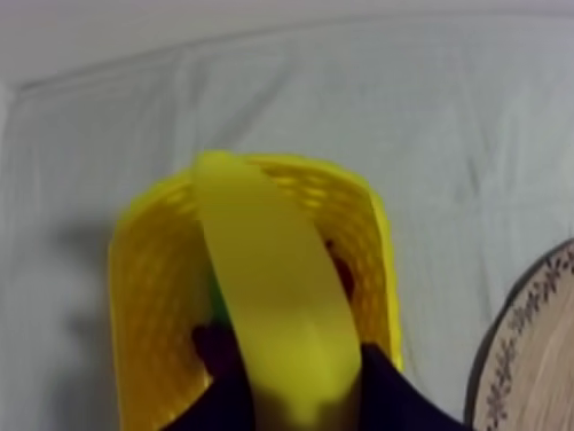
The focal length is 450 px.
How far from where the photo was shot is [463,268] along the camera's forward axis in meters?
0.371

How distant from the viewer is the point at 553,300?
0.348m

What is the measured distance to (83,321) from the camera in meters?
0.393

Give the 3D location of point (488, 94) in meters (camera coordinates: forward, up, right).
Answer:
(0.401, 0.122, 0.202)

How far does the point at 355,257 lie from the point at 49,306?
307 millimetres

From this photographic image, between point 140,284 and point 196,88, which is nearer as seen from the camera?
point 140,284

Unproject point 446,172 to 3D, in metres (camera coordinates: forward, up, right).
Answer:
(0.391, 0.040, 0.147)

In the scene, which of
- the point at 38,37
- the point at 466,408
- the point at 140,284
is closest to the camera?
the point at 140,284

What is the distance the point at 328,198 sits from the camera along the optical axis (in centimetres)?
32.0

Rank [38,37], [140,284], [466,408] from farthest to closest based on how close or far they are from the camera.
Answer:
[38,37] → [466,408] → [140,284]

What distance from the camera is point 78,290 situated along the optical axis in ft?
1.308

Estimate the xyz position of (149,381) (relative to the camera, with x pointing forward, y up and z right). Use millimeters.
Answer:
(296, -120, -101)

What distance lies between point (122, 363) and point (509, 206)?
0.354m

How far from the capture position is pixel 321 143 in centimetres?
41.1

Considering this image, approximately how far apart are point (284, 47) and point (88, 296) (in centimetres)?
31.9

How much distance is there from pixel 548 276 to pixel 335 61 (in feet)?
0.967

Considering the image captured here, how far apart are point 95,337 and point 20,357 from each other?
10.2 centimetres

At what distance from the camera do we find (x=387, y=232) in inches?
10.87

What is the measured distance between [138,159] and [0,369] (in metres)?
0.276

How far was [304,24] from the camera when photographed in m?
0.437

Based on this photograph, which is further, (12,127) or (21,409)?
(12,127)

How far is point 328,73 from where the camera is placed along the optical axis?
0.426 meters

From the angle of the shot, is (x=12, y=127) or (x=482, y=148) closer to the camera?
(x=482, y=148)
